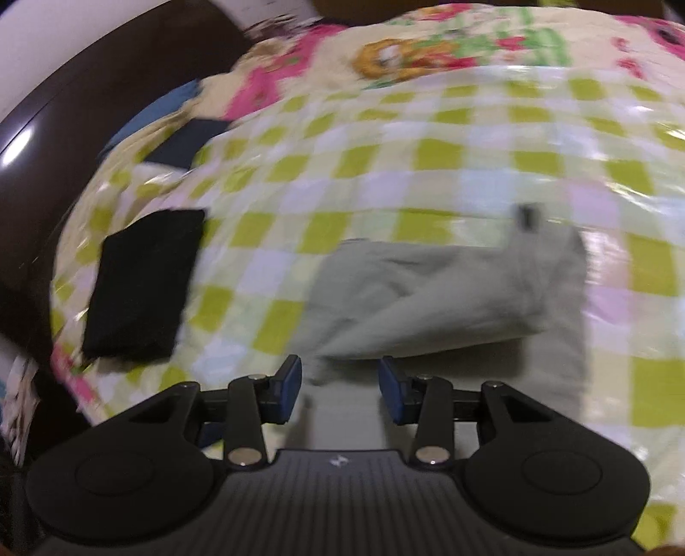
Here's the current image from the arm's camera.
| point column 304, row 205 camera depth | 38 cm |
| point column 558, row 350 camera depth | 17 cm |
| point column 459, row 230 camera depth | 27 cm |
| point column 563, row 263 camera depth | 18 cm |
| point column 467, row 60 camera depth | 43 cm |
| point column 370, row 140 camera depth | 39 cm |
